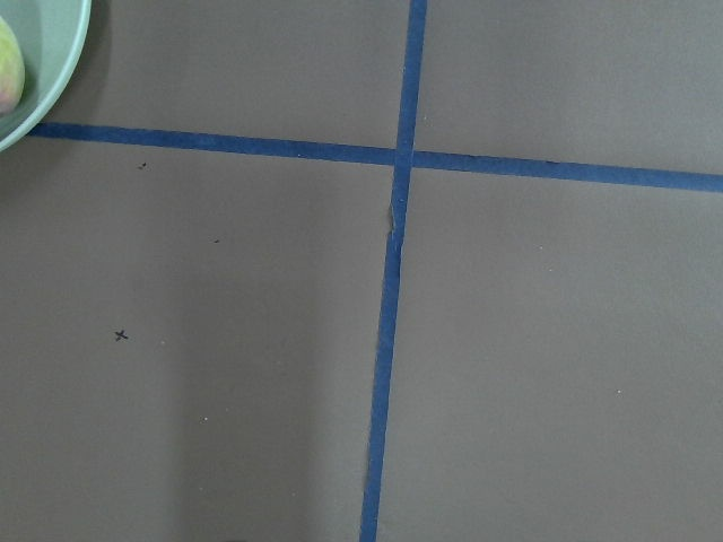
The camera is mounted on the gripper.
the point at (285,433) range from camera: 34 cm.
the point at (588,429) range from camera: 33 cm.
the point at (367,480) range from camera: 34 cm.
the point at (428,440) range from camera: 33 cm.
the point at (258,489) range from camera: 34 cm.
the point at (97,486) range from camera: 34 cm.
